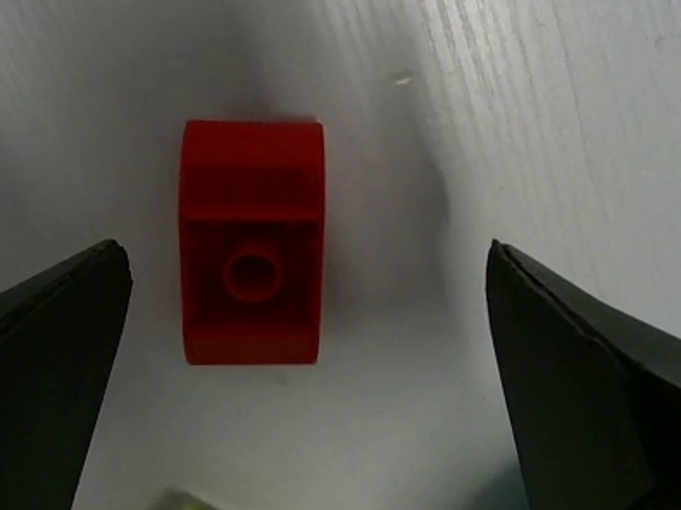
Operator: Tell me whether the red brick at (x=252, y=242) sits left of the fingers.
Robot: yep
